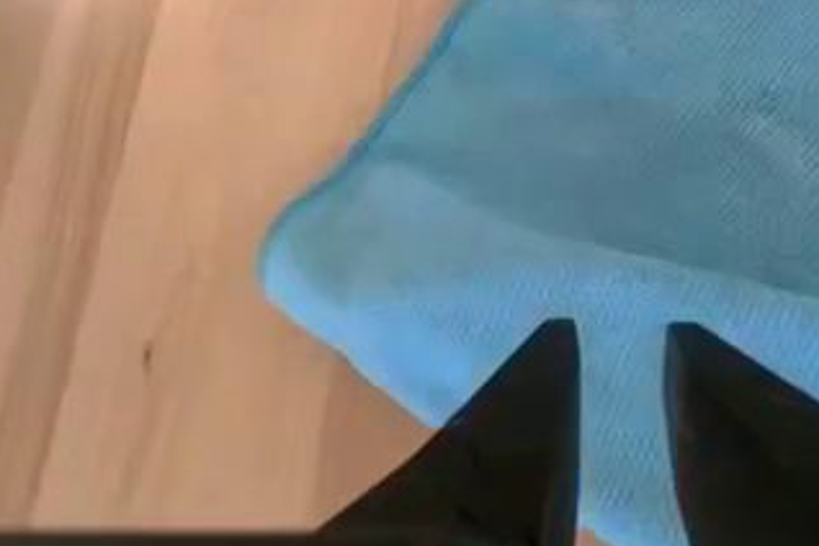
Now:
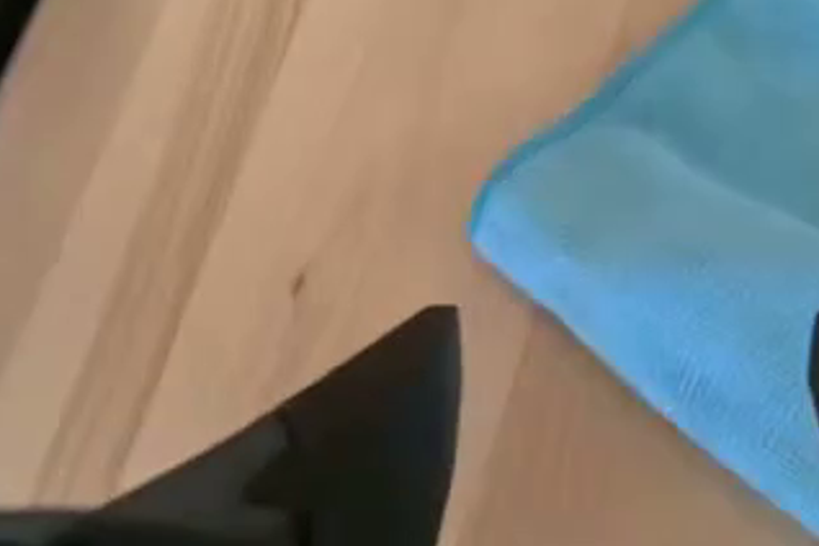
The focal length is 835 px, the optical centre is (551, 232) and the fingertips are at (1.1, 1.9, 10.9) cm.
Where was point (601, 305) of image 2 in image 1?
[366, 336]
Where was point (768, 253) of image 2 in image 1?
[505, 259]
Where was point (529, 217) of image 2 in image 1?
[300, 265]
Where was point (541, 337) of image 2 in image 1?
[340, 379]
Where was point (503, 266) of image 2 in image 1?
[290, 315]
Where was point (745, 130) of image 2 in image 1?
[486, 147]
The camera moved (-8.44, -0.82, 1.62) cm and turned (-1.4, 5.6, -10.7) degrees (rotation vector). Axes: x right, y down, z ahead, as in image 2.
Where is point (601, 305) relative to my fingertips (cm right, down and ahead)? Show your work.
In image 1: (366, 336)
Lens distortion: small
Without the rotation = (366, 336) rotated by (1.4, -5.6, 10.7) degrees = (264, 273)
Disparity in x = 264 - 601 = -337 px
Pixels from centre = 264 - 551 = -287 px
Depth = (focal length * move right - pixels from centre * move ahead) / disparity = (835 * (-8.44) - (-287) * 1.62) / (-337) = (-7047.4 - (-464.94)) / (-337) = -6582.46 / (-337) = 19.5 cm
Right of the camera = (x - centre x) * depth / focal length = (601 - 551) * 19.5 / 835 = 1.2 cm
Down from the camera = (y - centre y) * depth / focal length = (305 - 232) * 19.5 / 835 = 1.7 cm
From the fingertips = (right, down, depth) - fingertips = (1.2, 1.7, 19.5) - (1.1, 1.9, 10.9) = (0.1, -0.2, 8.6) cm
Would the fingertips close on that exact spot? no
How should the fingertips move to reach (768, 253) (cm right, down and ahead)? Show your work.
In image 1: (505, 259)
Lens distortion: small
Without the rotation = (505, 259) rotated by (1.4, -5.6, 10.7) degrees = (421, 222)
Disparity in x = 421 - 768 = -347 px
Pixels from centre = 421 - 551 = -130 px
Depth = (focal length * move right - pixels from centre * move ahead) / disparity = (835 * (-8.44) - (-130) * 1.62) / (-347) = (-7047.4 - (-210.6)) / (-347) = -6836.8 / (-347) = 19.7 cm
Right of the camera = (x - centre x) * depth / focal length = (768 - 551) * 19.7 / 835 = 5.1 cm
Down from the camera = (y - centre y) * depth / focal length = (253 - 232) * 19.7 / 835 = 0.5 cm
From the fingertips = (right, down, depth) - fingertips = (5.1, 0.5, 19.7) - (1.1, 1.9, 10.9) = (4.0, -1.4, 8.8) cm
Would the fingertips close on that exact spot? no
